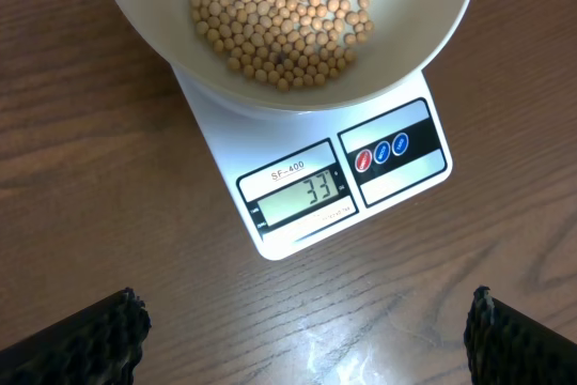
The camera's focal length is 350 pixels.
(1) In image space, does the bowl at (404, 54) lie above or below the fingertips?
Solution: above
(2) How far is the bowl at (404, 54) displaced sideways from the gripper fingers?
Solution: 1.9 in right
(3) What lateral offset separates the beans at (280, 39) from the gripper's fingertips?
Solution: 0.6 in left
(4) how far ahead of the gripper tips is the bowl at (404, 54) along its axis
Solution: approximately 4.5 in
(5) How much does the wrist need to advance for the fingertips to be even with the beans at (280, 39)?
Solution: approximately 5.8 in
